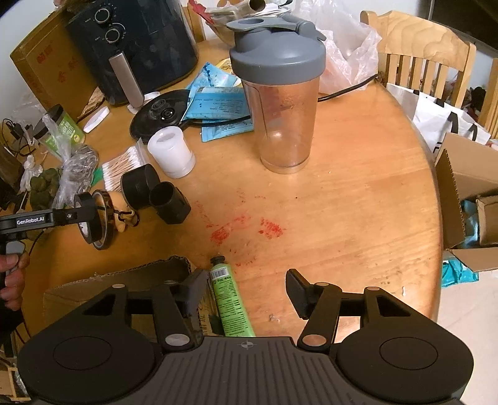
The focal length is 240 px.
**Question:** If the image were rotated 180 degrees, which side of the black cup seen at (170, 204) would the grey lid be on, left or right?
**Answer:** left

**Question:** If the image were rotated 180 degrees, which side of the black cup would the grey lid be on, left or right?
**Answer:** left

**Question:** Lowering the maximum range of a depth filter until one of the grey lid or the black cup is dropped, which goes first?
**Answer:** the black cup

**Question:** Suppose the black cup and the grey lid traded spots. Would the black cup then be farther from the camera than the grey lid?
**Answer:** no

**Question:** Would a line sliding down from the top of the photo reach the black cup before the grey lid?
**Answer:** no

